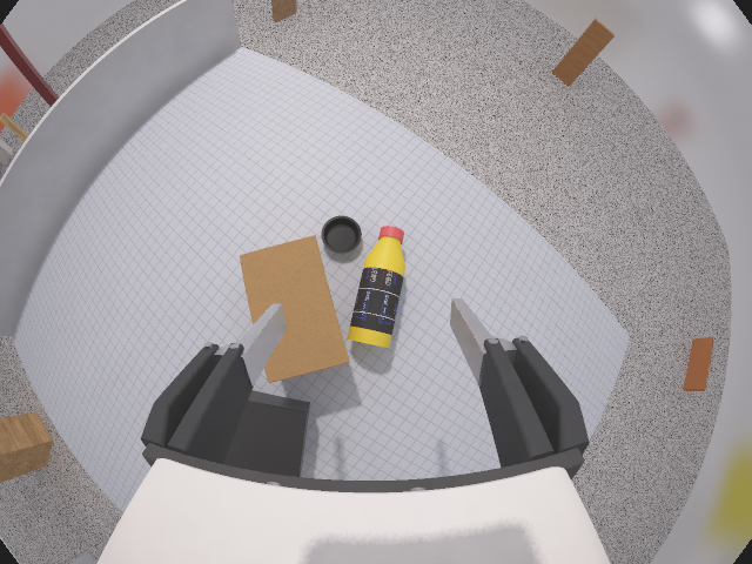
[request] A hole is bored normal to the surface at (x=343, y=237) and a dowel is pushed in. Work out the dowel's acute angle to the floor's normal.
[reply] 0°.
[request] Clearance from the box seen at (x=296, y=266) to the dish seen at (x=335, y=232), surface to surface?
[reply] 0.5 in.
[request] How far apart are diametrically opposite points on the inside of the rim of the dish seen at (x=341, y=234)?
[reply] 1.7 in.
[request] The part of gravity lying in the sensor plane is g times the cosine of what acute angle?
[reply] 76°.
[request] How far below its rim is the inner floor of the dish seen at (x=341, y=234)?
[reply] 0.5 in.
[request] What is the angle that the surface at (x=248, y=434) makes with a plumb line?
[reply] 90°.
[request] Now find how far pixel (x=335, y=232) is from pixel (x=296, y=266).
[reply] 4.1 in.
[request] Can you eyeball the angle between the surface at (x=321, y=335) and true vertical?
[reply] 90°.
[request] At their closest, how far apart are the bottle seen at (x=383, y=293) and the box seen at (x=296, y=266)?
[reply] 0.2 in.
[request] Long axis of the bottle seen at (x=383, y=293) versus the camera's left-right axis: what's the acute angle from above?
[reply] 78°.
